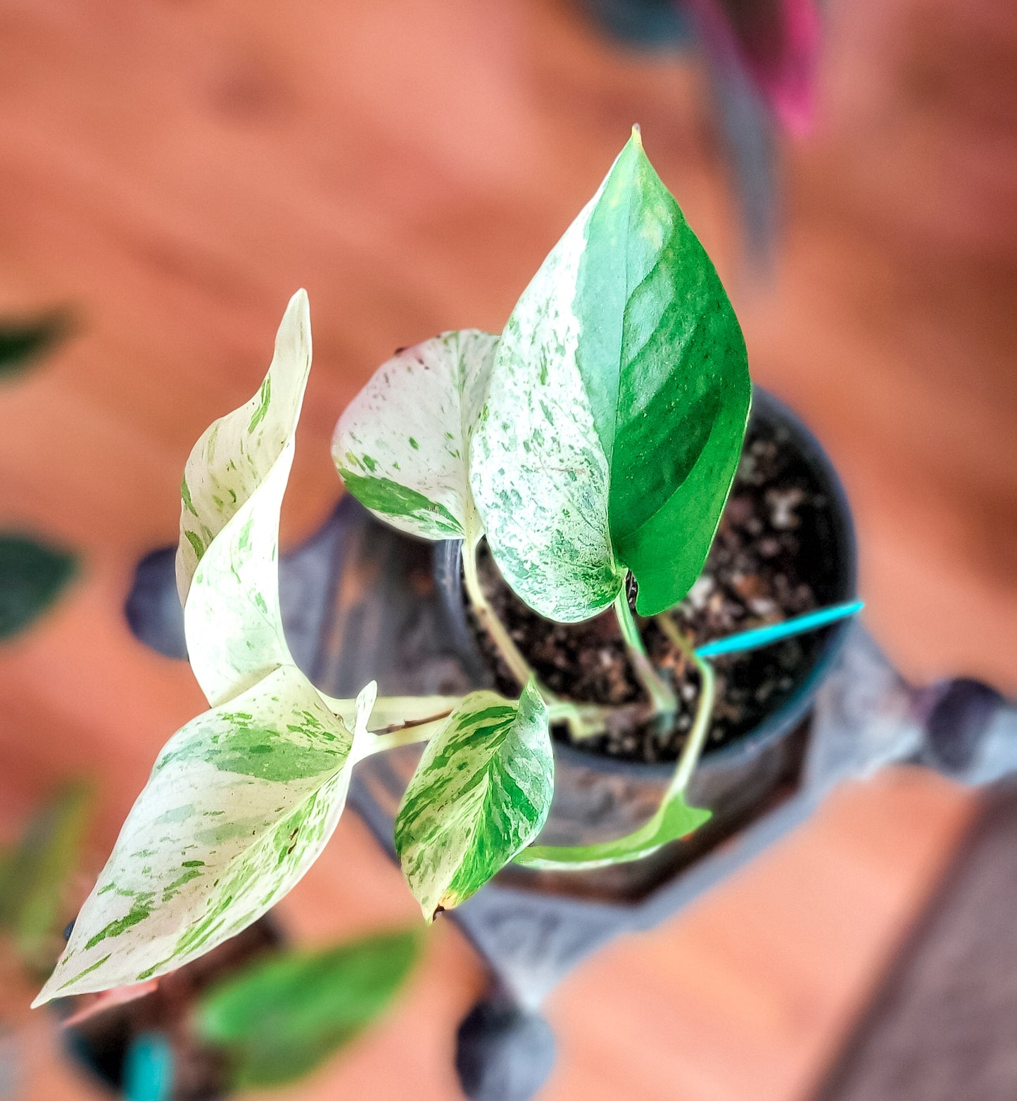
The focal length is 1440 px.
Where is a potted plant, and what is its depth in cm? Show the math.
Location: (559, 533)
Edges: (36, 1002), (717, 282)
Size in pixels = sqrt((717 - 36)^2 + (1002 - 282)^2) = 991 px
Actual size: about 20.5 cm
Distance from the camera = focal length * actual size / size in pixels = 1440 * 20.5 / 991 = 29.8 cm
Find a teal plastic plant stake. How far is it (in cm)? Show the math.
Location: (779, 631)
Edges: (697, 653), (863, 604)
Size in pixels = sqrt((863 - 697)^2 + (653 - 604)^2) = 173 px
Actual size: about 4.5 cm
Distance from the camera = focal length * actual size / size in pixels = 1440 * 4.5 / 173 = 37.5 cm
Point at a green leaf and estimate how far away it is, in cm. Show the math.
Location: (613, 409)
Edges: (580, 618), (636, 132)
Size in pixels = sqrt((636 - 580)^2 + (618 - 132)^2) = 489 px
Actual size: about 10.0 cm
Distance from the camera = focal length * actual size / size in pixels = 1440 * 10.0 / 489 = 29.4 cm
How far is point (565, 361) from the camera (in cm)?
28.7
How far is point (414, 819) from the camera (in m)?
0.307
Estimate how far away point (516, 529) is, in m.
0.303
